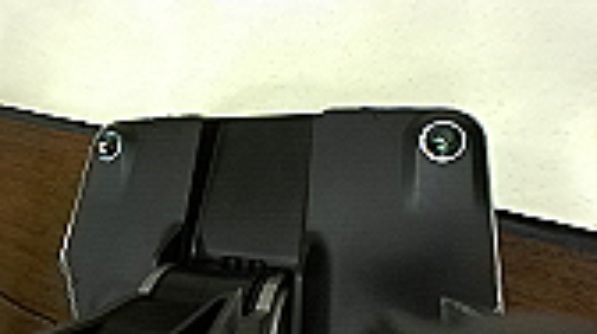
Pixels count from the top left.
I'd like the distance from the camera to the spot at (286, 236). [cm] 46.9 cm.
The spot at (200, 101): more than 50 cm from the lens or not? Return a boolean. True
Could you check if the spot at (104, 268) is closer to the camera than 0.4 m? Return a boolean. False
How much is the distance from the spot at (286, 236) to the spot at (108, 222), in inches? 11.9 in.
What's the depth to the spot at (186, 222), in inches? 19.3 in.
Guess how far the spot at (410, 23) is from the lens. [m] 0.750 m.
